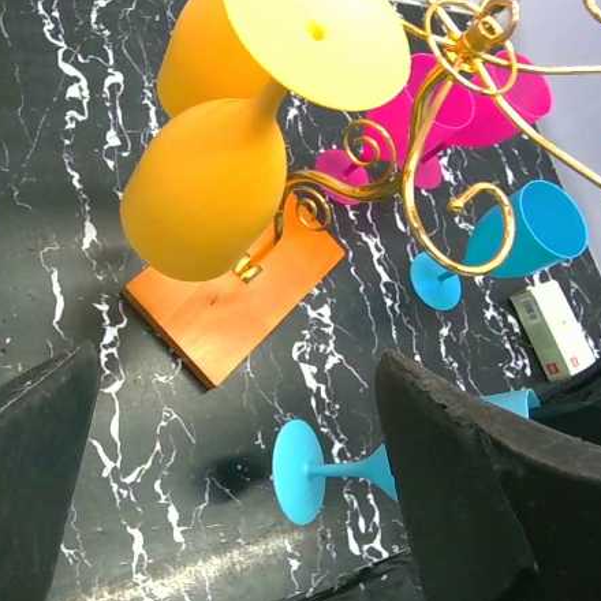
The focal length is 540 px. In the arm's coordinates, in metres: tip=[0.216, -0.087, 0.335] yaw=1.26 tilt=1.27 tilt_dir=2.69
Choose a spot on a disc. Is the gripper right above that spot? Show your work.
Disc: pixel (309, 15)
Where the gripper would land: (72, 440)
Offset right in the image ≈ 0.023 m
Offset up in the image ≈ 0.123 m
Image right, in the arm's axes = (cos(yaw), sin(yaw)) = (cos(1.26), sin(1.26)) = (0.306, 0.952)
Image up, in the arm's axes = (-sin(yaw), cos(yaw)) = (-0.952, 0.306)
Move = offset right × image right + offset up × image up = 0.023 × (0.306, 0.952) + 0.123 × (-0.952, 0.306) = (-0.110, 0.060) m
New position = tip + move = (0.216, -0.087) + (-0.110, 0.060) = (0.106, -0.027) m
Length of the move = √((-0.110)² + 0.060²) = 0.125 m
Lined up (within 0.02 m)? 0.125 ≥ 0.02, so no
